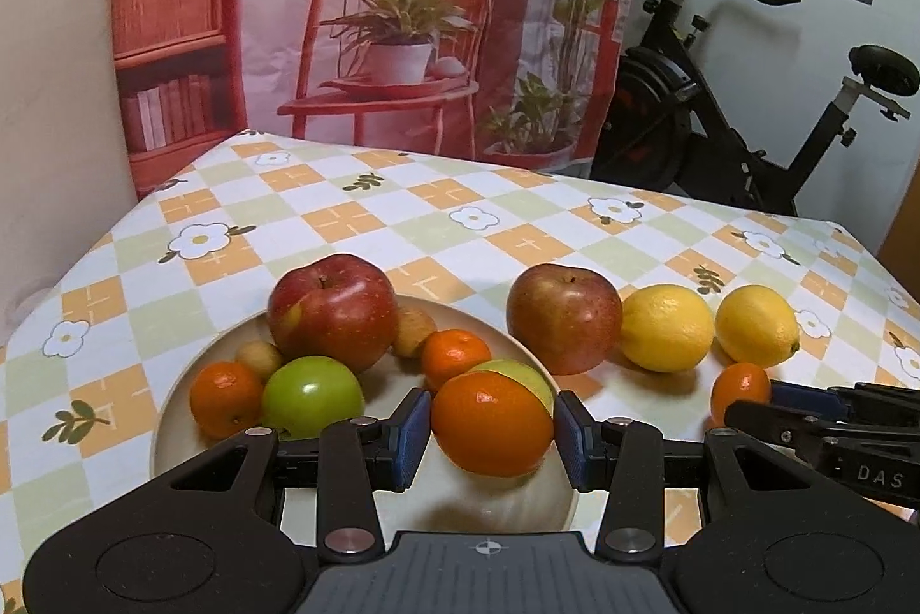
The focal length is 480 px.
### If the image were rotated by 180 degrees, would the green apple at (313,393) lie to the right or left of the small orange at (493,428)?
right

### For the green apple at (313,393) to be deleted by the crop, which half of the frame should be trimmed off, left or right?
left

### Cutting a taut straight cable from the camera to each object, which object, the red apple at (334,307) or the small orange at (493,428), gets the shorter cable?
the small orange

